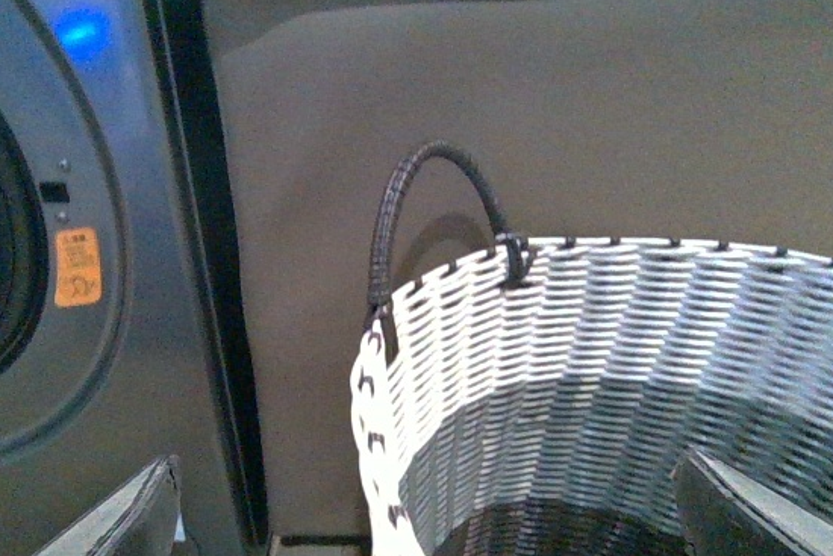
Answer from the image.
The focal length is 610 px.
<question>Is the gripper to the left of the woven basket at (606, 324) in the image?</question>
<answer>yes</answer>
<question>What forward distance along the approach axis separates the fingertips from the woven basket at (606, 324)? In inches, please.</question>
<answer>9.6 inches</answer>
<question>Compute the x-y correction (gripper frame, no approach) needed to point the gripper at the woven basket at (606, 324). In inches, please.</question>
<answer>right by 5.5 inches, down by 4.3 inches</answer>
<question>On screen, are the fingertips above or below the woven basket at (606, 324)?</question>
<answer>below</answer>
